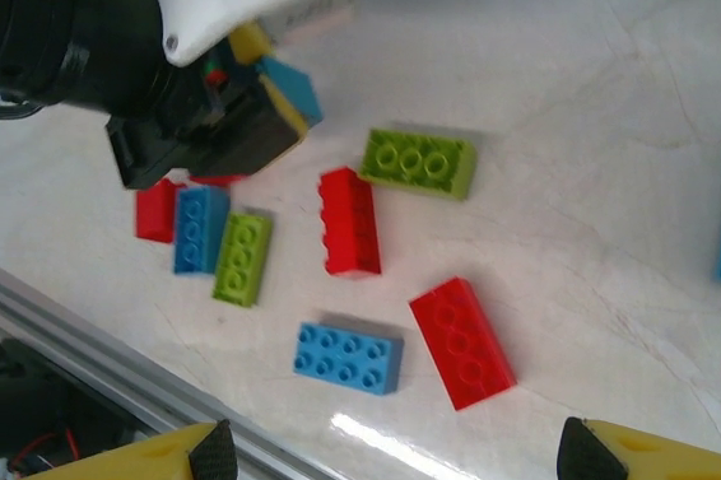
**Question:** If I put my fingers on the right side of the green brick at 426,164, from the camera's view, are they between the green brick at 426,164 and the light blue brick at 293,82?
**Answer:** No.

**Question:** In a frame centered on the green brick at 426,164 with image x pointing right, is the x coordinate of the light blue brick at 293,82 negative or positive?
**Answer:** Negative.

